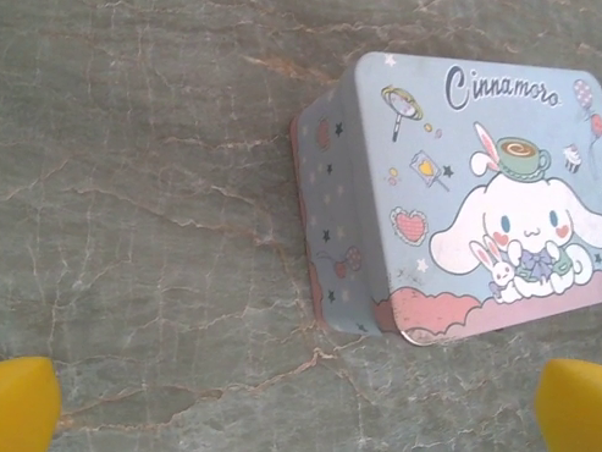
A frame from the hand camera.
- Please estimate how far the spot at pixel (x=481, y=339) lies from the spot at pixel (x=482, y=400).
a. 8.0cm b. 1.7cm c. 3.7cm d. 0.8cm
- c. 3.7cm
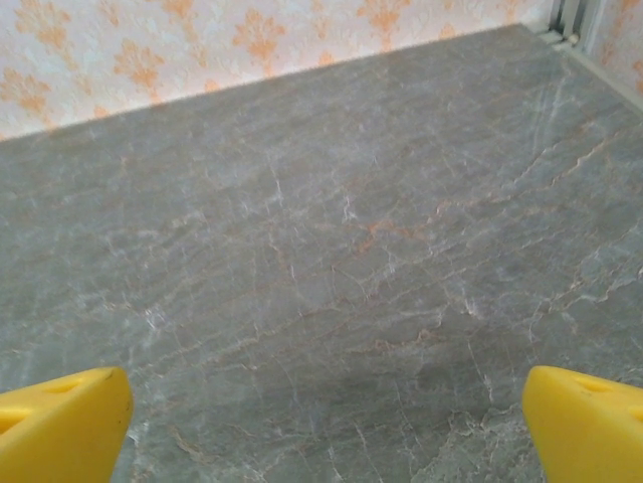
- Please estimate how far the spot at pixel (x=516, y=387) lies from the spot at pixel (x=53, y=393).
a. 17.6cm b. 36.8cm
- a. 17.6cm
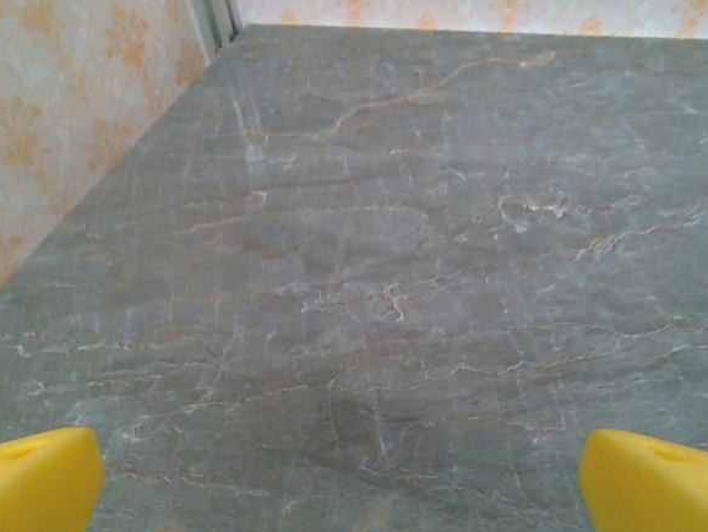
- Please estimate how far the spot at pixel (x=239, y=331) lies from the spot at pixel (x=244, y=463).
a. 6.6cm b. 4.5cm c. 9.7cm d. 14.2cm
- a. 6.6cm
